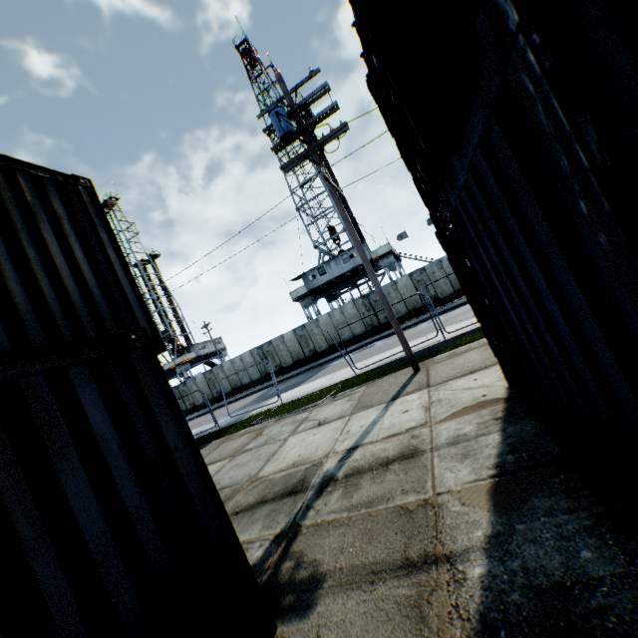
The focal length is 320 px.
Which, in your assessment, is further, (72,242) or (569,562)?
(72,242)

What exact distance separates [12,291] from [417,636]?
500cm

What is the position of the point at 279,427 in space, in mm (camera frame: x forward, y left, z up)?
(10352, 1278, -3510)

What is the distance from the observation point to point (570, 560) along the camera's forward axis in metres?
2.33

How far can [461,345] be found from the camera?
32.7 ft

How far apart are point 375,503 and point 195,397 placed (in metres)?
32.2

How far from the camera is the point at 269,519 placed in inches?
191

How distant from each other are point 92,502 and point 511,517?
11.2 ft

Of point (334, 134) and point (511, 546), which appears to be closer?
point (511, 546)

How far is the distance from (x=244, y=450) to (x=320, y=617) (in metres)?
7.20

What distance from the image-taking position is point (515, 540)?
2676 millimetres

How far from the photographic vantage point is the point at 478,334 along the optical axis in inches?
403

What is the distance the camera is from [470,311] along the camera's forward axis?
1733 centimetres

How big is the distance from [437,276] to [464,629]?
954 inches

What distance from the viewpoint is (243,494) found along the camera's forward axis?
20.5 ft

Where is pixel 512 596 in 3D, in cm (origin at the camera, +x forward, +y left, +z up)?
(227, -138, -197)

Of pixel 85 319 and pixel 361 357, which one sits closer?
pixel 85 319

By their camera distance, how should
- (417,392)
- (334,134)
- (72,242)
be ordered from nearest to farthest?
(72,242) → (417,392) → (334,134)

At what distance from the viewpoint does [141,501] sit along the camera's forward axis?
7.83 ft

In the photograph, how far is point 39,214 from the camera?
13.6 ft

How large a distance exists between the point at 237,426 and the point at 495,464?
12198 millimetres

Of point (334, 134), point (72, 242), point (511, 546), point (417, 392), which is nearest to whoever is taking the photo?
point (511, 546)

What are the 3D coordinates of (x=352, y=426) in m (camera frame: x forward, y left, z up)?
(7.29, -0.76, -2.45)
